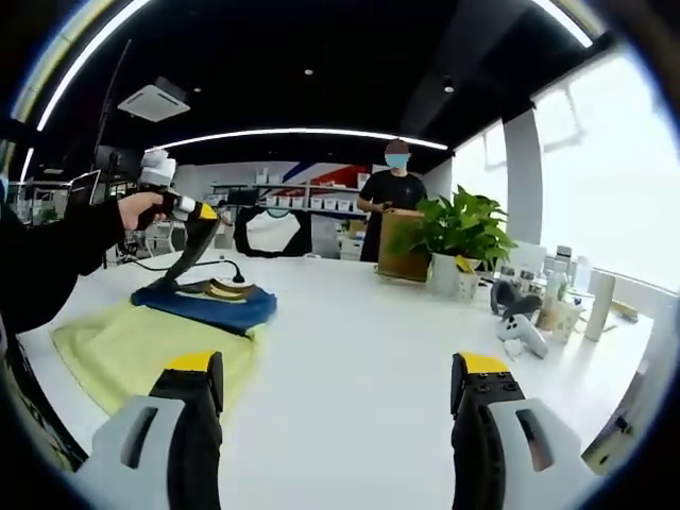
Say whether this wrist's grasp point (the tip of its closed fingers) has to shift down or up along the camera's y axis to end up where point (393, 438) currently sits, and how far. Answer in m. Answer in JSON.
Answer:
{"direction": "down", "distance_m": 0.118}

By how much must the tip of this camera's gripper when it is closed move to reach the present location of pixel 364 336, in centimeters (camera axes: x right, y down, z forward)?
(3.6, 8.8, 24.5)

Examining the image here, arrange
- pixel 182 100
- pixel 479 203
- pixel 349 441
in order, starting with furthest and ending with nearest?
pixel 182 100 → pixel 479 203 → pixel 349 441

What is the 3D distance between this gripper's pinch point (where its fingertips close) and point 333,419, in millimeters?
122

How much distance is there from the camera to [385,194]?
1.677m

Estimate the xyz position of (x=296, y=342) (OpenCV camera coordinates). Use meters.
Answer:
(-0.064, 0.139, 0.331)

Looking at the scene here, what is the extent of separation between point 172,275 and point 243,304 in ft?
0.645

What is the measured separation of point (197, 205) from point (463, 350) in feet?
1.802

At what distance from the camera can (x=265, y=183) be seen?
201.79 inches

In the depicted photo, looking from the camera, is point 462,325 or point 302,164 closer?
point 462,325

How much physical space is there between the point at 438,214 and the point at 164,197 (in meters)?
0.739

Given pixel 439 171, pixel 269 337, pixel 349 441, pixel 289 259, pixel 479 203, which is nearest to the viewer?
pixel 349 441

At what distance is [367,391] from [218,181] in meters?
6.289

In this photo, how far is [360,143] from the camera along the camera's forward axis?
15.592ft

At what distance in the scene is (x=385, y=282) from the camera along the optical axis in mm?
792

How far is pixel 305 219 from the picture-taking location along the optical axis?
4.166 ft

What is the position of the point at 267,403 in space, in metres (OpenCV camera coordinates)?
(-0.074, 0.157, 0.190)

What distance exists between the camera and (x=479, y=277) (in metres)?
0.584

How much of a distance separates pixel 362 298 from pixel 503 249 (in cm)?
51.8

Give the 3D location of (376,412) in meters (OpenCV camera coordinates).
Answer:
(0.041, 0.167, 0.191)

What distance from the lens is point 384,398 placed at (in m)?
0.214

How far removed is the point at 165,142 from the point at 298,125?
10.299 ft

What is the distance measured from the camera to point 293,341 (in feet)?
1.092

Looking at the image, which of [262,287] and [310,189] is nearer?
[262,287]

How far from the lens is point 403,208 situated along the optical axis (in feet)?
5.466

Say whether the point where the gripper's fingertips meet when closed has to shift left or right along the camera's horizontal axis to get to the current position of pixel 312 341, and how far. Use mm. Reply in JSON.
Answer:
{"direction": "left", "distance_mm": 51}

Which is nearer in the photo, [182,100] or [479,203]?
[479,203]
